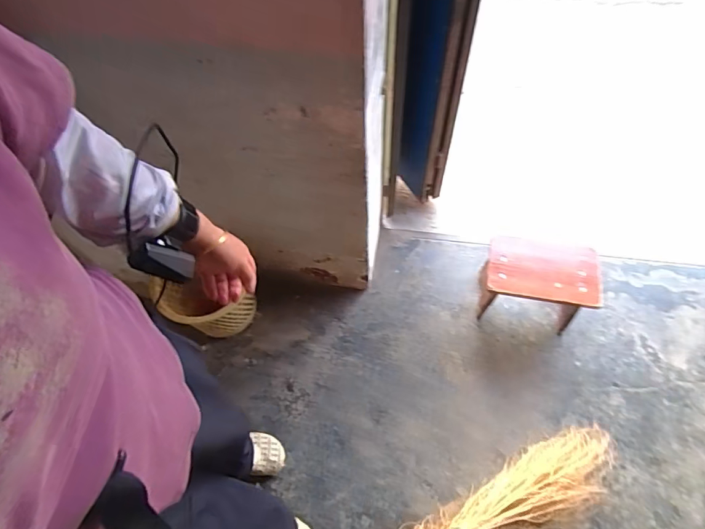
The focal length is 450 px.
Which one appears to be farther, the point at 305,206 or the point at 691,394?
the point at 691,394

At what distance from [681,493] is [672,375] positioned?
29.2cm

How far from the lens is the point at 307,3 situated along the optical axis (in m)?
0.645

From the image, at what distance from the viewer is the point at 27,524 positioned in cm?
21.3

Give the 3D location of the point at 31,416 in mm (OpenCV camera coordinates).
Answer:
(-152, 72, 211)

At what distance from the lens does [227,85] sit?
0.771 m

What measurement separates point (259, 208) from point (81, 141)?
692mm

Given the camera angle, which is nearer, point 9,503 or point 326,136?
point 9,503

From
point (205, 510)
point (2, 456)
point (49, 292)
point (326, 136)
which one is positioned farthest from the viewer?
point (326, 136)

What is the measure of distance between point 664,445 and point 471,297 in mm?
603

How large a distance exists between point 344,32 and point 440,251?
874 mm

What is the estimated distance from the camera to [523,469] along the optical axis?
0.898m

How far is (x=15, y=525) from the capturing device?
8.13 inches

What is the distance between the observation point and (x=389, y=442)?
1161mm

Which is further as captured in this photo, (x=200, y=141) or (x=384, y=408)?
(x=384, y=408)

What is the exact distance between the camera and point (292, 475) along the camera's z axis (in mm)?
1140

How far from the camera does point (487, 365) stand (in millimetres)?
1253

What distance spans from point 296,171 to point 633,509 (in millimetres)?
1129

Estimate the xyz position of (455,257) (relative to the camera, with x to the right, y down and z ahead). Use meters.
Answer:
(0.324, -0.022, 1.400)

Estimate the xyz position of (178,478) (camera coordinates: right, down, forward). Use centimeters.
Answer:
(-17.2, 21.1, 44.0)

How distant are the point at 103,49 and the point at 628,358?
4.693ft

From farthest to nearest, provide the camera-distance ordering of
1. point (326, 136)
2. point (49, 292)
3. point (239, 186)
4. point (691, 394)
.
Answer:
point (691, 394) → point (239, 186) → point (326, 136) → point (49, 292)

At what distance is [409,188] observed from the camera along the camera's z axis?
1.523 meters
